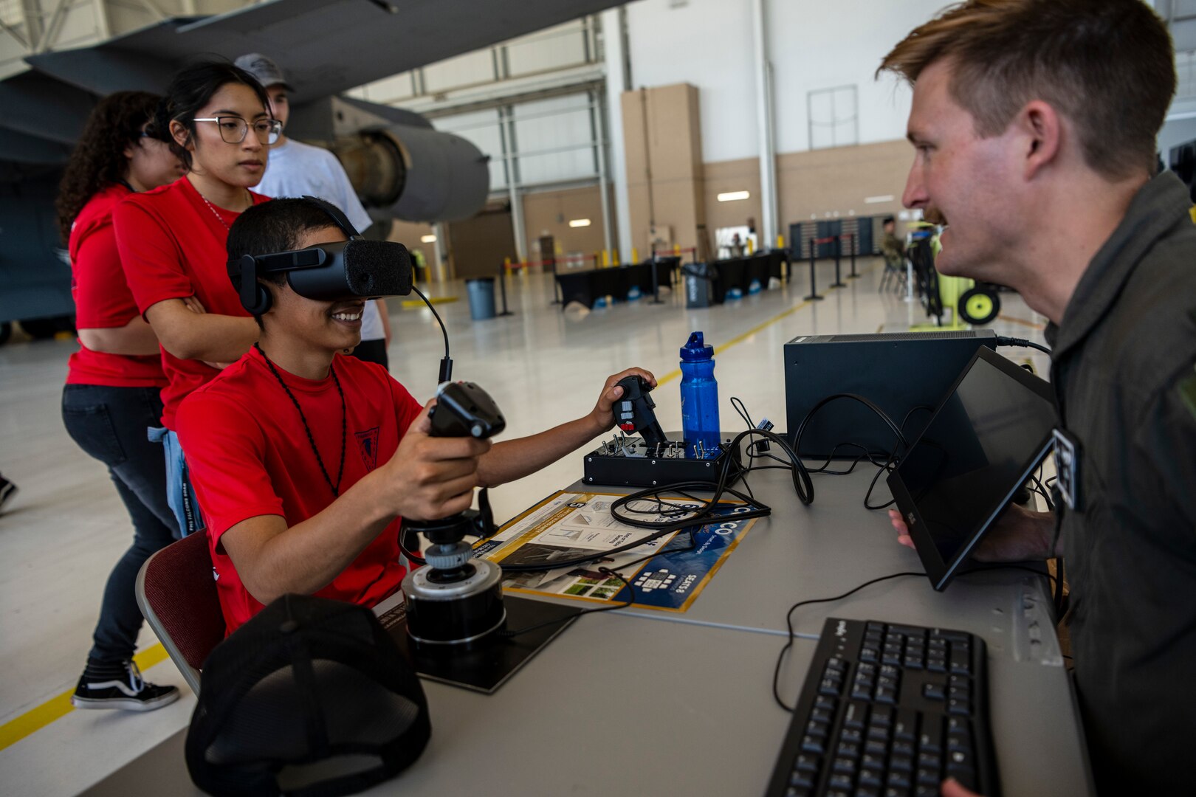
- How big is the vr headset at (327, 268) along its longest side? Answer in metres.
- 0.27 meters
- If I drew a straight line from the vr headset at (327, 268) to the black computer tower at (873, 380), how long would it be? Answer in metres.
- 1.05 meters
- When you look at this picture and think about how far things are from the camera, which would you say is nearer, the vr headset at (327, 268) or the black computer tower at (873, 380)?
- the vr headset
